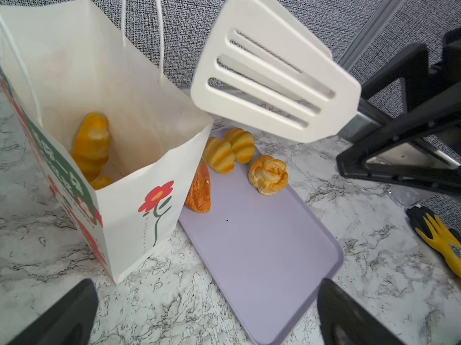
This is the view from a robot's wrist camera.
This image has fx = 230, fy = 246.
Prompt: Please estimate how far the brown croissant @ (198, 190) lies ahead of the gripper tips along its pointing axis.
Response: Approximately 30.0 centimeters

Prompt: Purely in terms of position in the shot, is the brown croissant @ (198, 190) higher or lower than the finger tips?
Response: Higher

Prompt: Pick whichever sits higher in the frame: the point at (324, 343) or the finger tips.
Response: The finger tips

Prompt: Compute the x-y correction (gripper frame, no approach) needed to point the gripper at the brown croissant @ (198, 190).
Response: Left 0.6 centimeters / down 14.8 centimeters

